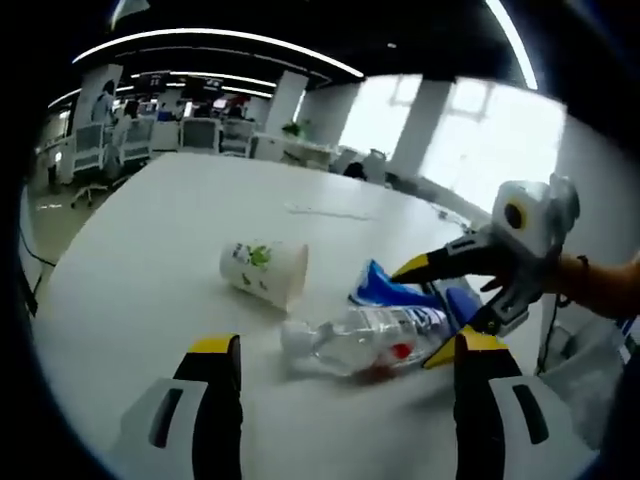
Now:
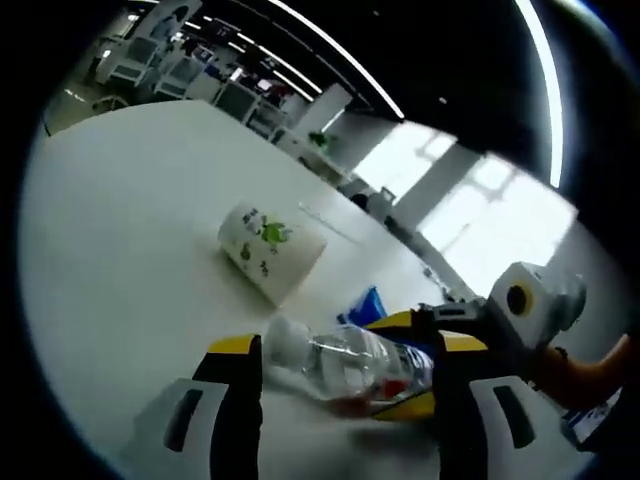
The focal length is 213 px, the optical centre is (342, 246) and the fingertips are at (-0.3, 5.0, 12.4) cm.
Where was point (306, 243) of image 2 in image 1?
[286, 255]
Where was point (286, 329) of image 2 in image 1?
[288, 329]
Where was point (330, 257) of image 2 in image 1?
[336, 244]
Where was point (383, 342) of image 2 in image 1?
[380, 312]
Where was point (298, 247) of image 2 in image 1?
[280, 260]
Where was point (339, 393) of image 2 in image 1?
[353, 368]
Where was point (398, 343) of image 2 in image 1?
[399, 307]
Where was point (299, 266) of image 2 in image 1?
[287, 275]
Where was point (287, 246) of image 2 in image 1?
[272, 263]
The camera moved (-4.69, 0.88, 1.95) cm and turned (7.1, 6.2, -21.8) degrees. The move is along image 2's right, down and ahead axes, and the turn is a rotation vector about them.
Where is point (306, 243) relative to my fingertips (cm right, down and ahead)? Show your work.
Match in image 1: (286, 255)
Lens distortion: small
Without the rotation = (286, 255) rotated by (-7.1, -6.2, 21.8) degrees = (256, 255)
Shift in x = 256 - 306 = -50 px
Pixels from centre = 256 - 342 = -86 px
Depth = (focal length * move right - pixels from centre * move ahead) / shift = (213 * (-4.69) - (-86) * 1.95) / (-50) = (-998.97 - (-167.7)) / (-50) = -831.27 / (-50) = 16.6 cm
Right of the camera = (x - centre x) * depth / focal length = (306 - 342) * 16.6 / 213 = -2.8 cm
Down from the camera = (y - centre y) * depth / focal length = (243 - 246) * 16.6 / 213 = -0.2 cm
From the fingertips = (right, down, depth) - fingertips = (-2.8, -0.2, 16.6) - (-0.3, 5.0, 12.4) = (-2.5, -5.2, 4.2) cm
Is that point where the fingertips would close? no
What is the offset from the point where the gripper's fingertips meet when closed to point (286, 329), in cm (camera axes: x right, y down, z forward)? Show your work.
Match in image 1: (288, 329)
Lens distortion: small
Without the rotation = (288, 329) rotated by (-7.1, -6.2, 21.8) degrees = (224, 331)
Shift in x = 224 - 286 = -62 px
Pixels from centre = 224 - 342 = -118 px
Depth = (focal length * move right - pixels from centre * move ahead) / shift = (213 * (-4.69) - (-118) * 1.95) / (-62) = (-998.97 - (-230.1)) / (-62) = -768.87 / (-62) = 12.4 cm
Right of the camera ~ -3.5 cm
Down from the camera ~ 5.2 cm
From the fingertips = (right, down, depth) - fingertips = (-3.5, 5.2, 12.4) - (-0.3, 5.0, 12.4) = (-3.2, 0.2, 0.0) cm
Is that point where the fingertips would close? maybe
